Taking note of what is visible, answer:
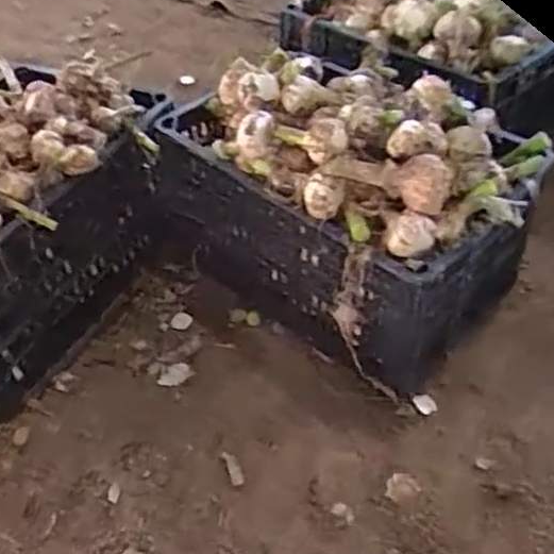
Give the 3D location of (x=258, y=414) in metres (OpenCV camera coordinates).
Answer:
(-0.022, 0.170, 0.790)

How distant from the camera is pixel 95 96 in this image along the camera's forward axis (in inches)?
34.81

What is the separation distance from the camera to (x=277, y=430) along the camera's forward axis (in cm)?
76.2

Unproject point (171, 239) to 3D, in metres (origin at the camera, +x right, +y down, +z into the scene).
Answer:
(-0.156, -0.055, 0.949)

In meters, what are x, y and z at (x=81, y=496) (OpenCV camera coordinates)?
(-0.219, 0.246, 0.718)

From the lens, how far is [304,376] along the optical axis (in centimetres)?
81.5

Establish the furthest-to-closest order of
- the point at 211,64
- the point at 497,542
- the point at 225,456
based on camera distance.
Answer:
the point at 211,64, the point at 225,456, the point at 497,542

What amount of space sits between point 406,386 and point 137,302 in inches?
16.18

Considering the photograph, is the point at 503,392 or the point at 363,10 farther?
the point at 363,10

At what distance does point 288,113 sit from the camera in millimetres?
777

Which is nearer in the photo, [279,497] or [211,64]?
[279,497]

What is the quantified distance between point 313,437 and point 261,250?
0.255 m

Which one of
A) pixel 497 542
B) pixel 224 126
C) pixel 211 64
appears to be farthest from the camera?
pixel 211 64

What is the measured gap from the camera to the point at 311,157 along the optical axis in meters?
0.687

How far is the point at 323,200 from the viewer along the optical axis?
0.679 metres

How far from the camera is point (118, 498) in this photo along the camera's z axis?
2.333 ft

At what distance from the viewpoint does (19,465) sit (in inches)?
29.52

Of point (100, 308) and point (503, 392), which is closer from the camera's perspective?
point (503, 392)

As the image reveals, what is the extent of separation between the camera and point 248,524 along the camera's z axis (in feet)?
2.274

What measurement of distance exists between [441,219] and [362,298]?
12.1 cm

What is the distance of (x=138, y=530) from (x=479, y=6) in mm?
876

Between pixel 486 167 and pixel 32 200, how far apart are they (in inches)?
20.20

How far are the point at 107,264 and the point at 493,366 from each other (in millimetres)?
530
